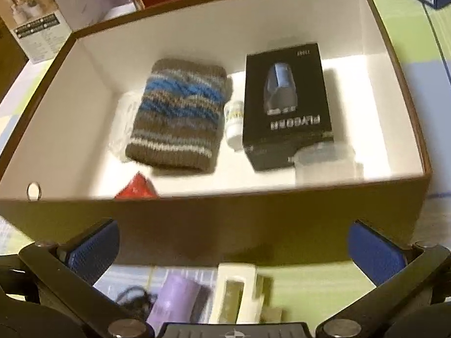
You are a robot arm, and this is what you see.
Q: Is the black product box more than 3.7 centimetres wide, edge to edge?
A: Yes.
Q: Pick the farther one: the black product box or the purple tube.
A: black product box
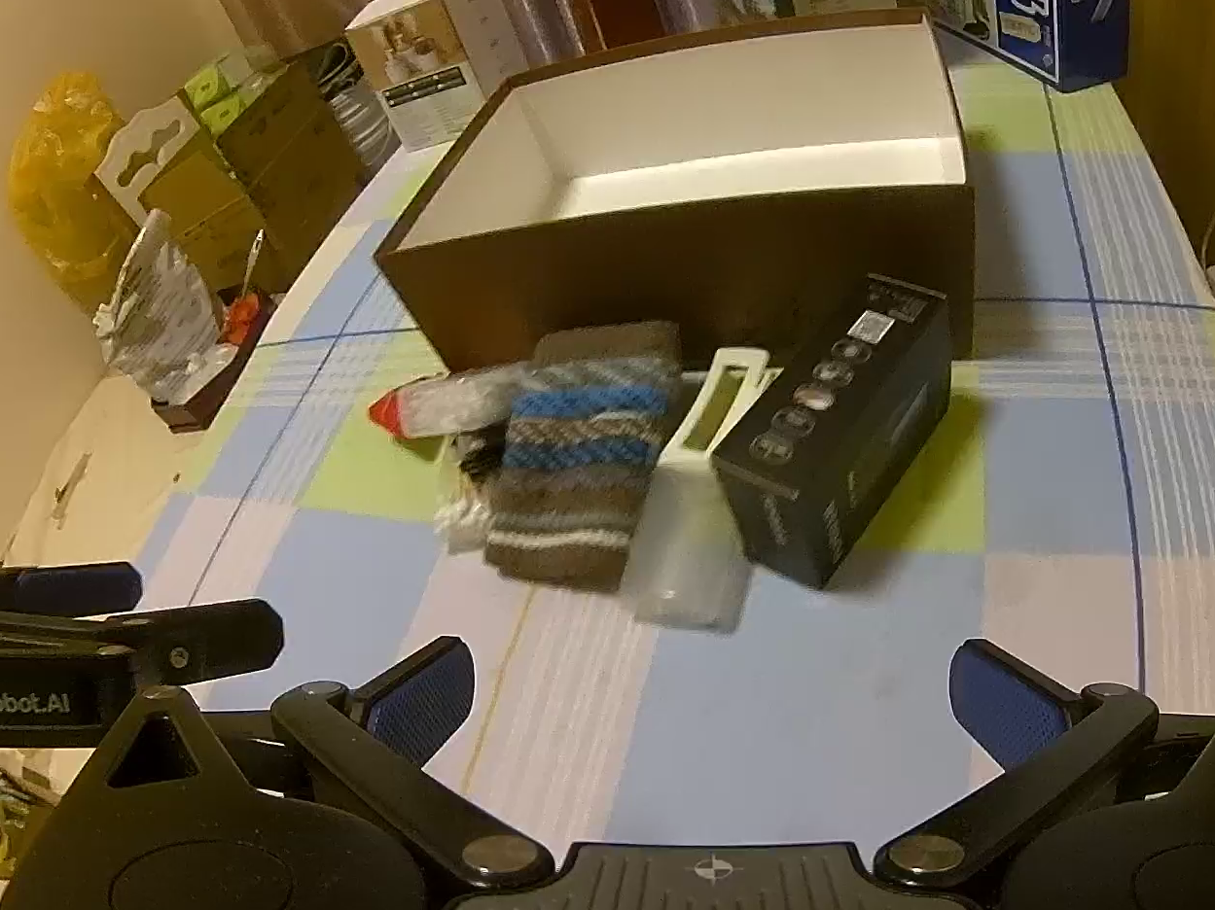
Q: Pick the farther one: the black carton or the brown box at pixel (x=592, y=186).
A: brown box
